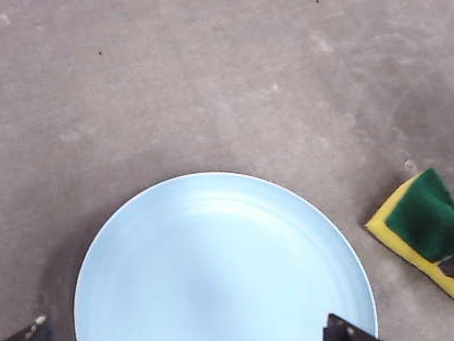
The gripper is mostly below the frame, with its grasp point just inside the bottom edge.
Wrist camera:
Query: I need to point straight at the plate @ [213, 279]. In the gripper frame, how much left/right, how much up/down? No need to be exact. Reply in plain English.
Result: To line the gripper up with the plate @ [213, 279] in its own frame, it should move 0.02 m right and 0.09 m down.
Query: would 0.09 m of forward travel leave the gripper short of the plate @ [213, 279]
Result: Yes.
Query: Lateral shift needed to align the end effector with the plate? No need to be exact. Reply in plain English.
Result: Measured left/right from the fingertips, the plate sits 0.02 m right.
